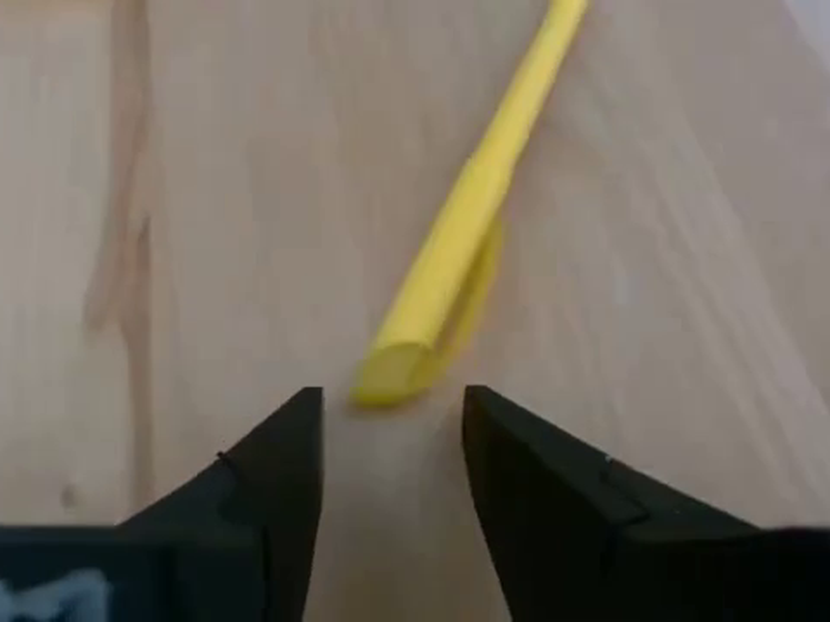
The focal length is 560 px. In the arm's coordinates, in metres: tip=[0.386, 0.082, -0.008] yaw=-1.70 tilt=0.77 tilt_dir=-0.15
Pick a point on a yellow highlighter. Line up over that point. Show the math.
Yellow highlighter: pixel (452, 270)
Going straight down, the gripper lands at: (391, 409)
Offset right in the picture ~ 0.014 m
Offset up in the picture ~ 0.028 m
Picture right, in the arm's axes = (cos(yaw), sin(yaw)) = (cos(-1.70), sin(-1.70)) = (-0.129, -0.992)
Picture up, in the arm's axes = (-sin(yaw), cos(yaw)) = (0.992, -0.129)
Move = offset right * picture right + offset up * picture up = 0.014 * (-0.129, -0.992) + 0.028 * (0.992, -0.129) = (0.026, -0.018) m
Goal = tip + move = (0.386, 0.082) + (0.026, -0.018) = (0.412, 0.064) m
Distance to move = sqrt(0.026**2 + (-0.018)**2) = 0.032 m
Lined up already (within 0.02 m)? 0.032 >= 0.02, so no
